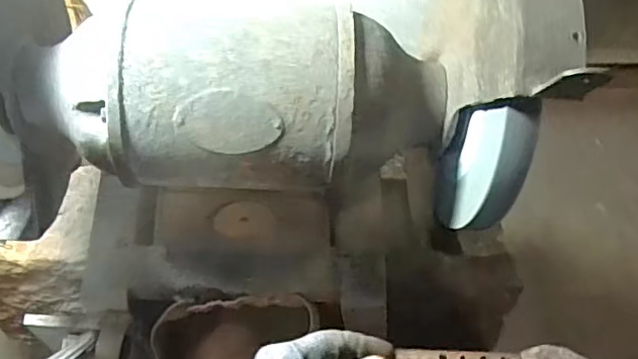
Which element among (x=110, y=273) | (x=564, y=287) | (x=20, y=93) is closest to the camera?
(x=20, y=93)

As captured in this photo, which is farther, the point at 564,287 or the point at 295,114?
the point at 564,287

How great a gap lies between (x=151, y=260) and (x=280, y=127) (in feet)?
0.869

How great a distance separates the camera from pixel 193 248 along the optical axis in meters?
0.615

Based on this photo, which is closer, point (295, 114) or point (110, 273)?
point (295, 114)

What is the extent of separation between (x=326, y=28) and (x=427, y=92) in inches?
3.91

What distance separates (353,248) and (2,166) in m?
0.367

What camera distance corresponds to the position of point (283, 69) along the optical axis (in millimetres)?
429

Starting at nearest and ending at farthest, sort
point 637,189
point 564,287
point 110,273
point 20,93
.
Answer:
point 20,93 < point 110,273 < point 564,287 < point 637,189

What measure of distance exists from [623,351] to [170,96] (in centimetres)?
140.9

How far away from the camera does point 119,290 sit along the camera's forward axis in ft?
2.052

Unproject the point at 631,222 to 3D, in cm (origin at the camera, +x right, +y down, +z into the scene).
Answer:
(83.2, 12.1, 161.8)

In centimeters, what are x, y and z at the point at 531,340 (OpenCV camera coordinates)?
(52.6, 40.5, 147.3)

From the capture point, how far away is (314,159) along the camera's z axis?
45.4cm

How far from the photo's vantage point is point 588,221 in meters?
1.551

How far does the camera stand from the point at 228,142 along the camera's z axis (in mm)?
437

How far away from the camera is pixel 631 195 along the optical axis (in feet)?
5.492

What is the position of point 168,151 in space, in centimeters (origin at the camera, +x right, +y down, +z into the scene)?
(-11.7, -2.1, 44.1)

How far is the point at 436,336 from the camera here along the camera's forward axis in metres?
0.894

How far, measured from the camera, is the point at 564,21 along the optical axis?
1.262ft

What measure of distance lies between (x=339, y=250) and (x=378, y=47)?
0.267 meters

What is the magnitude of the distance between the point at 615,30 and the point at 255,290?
1674 millimetres
